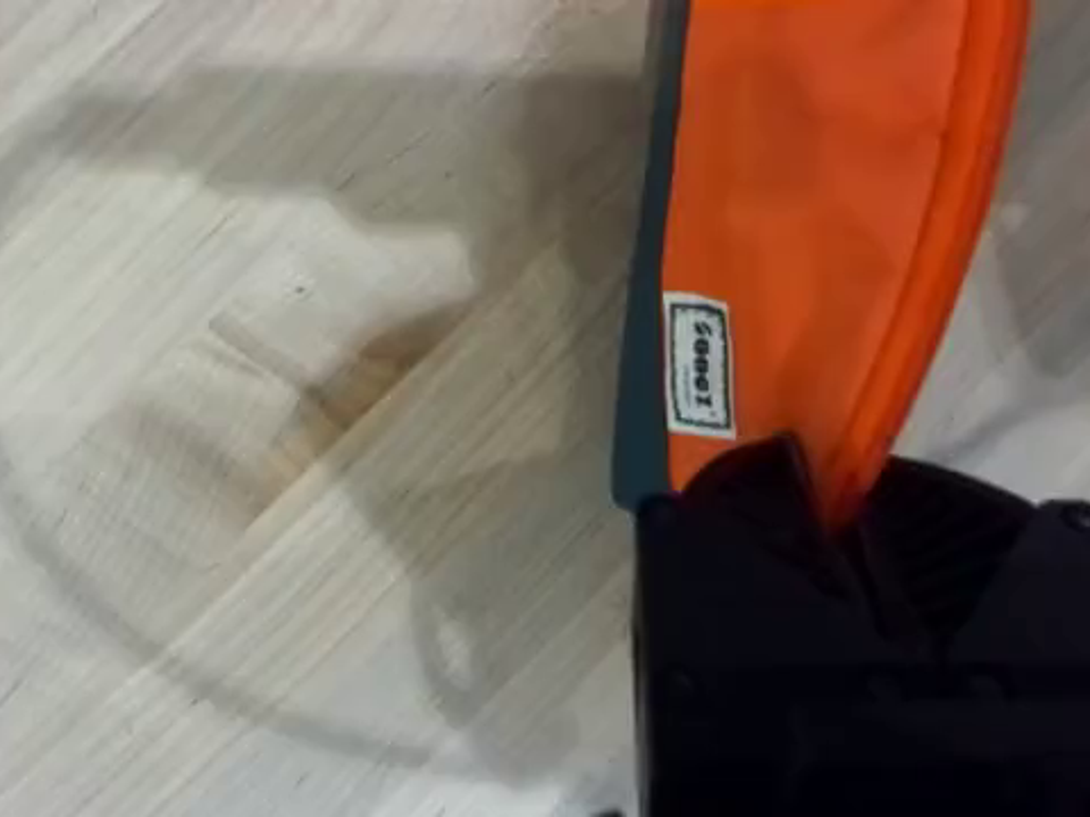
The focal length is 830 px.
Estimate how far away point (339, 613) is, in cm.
24.1
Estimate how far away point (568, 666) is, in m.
0.26
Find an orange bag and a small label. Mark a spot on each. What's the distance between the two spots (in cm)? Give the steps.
Orange bag: at (836, 100), depth ≈ 18.3 cm
Small label: at (700, 337), depth ≈ 20.3 cm
Offset across the image ≈ 5.8 cm
Depth offset = 20.3 - 18.3 = 2.0 cm
Straight-line distance = √(offset across the image² + depth offset²) = √(5.8² + 2.0²) = 6.1 cm
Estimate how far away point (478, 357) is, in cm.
24.2
